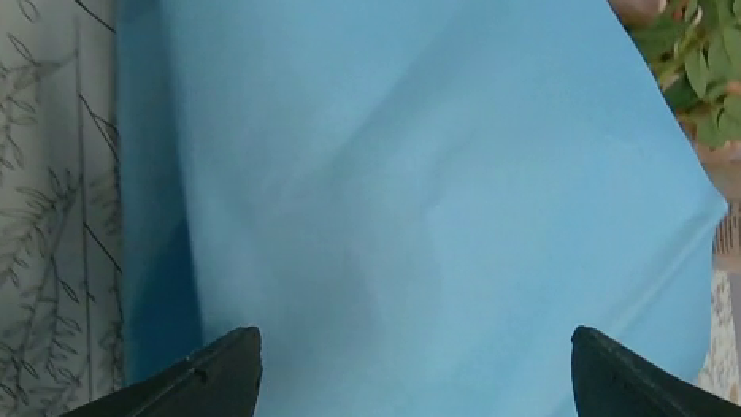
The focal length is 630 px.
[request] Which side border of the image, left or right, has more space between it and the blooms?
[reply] left
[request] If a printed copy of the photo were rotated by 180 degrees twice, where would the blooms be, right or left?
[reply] right
